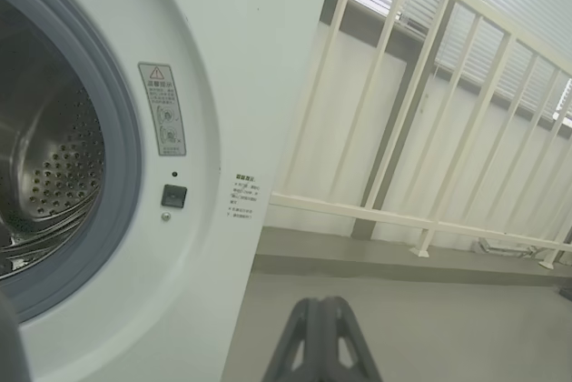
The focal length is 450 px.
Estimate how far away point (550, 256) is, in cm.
212.7
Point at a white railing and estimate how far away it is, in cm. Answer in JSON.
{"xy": [557, 185], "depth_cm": 193.9}
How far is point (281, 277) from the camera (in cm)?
141.3
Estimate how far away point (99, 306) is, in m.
0.432
